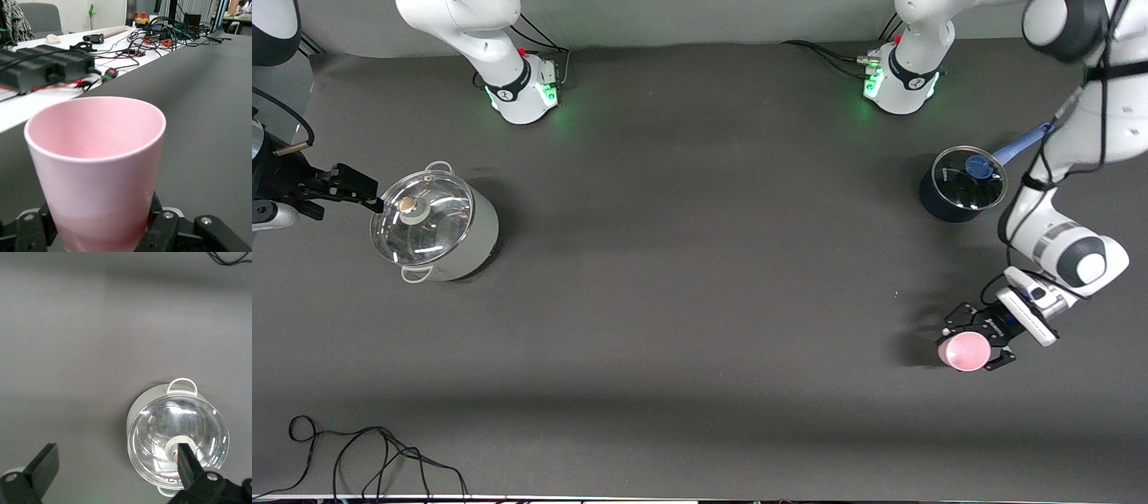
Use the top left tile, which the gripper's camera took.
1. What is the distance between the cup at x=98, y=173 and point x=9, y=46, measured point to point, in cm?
101.6 centimetres
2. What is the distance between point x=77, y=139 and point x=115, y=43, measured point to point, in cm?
102.5 centimetres
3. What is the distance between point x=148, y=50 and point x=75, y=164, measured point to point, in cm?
95.8 centimetres
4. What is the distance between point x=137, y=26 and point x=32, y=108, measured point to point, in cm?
143.0 centimetres
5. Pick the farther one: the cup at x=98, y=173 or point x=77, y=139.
point x=77, y=139
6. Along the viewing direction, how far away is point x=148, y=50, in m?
0.949 metres
